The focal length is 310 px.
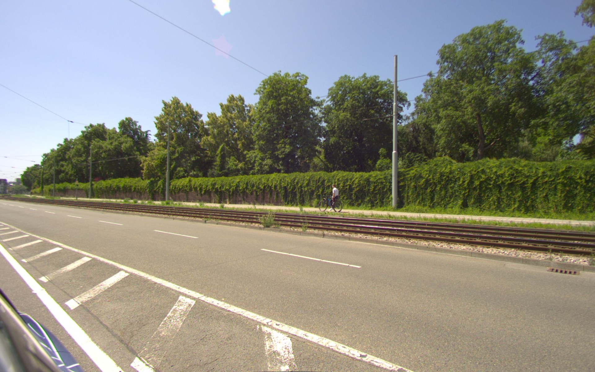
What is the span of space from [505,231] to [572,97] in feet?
50.0

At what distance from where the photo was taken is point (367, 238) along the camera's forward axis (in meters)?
9.84

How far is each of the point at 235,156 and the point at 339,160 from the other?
16850 mm

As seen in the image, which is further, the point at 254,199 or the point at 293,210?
the point at 254,199

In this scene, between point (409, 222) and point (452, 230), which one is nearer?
point (452, 230)

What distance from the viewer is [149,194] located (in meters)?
45.7

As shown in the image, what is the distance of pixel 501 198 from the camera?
1735 cm

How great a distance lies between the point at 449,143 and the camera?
75.7ft

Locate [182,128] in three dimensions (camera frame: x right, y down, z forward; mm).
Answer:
(-16325, -8204, 45864)

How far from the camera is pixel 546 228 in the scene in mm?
12191

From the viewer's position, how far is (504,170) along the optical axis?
17.3 meters

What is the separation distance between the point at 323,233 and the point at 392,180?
40.5 feet

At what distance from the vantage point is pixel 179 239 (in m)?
9.80

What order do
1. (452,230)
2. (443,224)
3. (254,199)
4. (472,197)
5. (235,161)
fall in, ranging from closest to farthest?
(452,230) < (443,224) < (472,197) < (254,199) < (235,161)

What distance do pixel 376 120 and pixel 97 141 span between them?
57400 mm

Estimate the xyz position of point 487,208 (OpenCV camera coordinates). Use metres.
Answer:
(11.17, 1.33, 17.77)

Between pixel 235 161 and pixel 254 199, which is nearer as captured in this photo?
pixel 254 199

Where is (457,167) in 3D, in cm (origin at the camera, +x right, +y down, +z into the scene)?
(1011, -106, 1899)

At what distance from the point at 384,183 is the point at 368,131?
10.8m

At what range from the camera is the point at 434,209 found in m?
19.6

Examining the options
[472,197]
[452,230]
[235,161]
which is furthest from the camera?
[235,161]

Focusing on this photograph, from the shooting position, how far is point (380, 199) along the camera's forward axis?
2208cm

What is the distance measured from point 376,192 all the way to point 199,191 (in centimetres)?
2257
